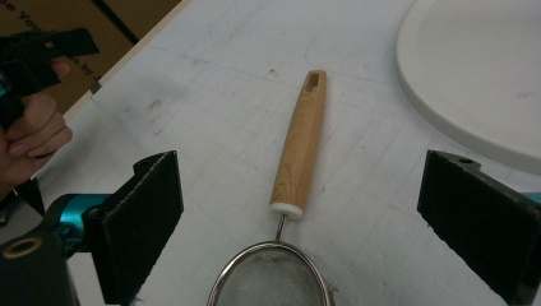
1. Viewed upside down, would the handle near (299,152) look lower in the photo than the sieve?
Yes.
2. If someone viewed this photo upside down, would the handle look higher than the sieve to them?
No.
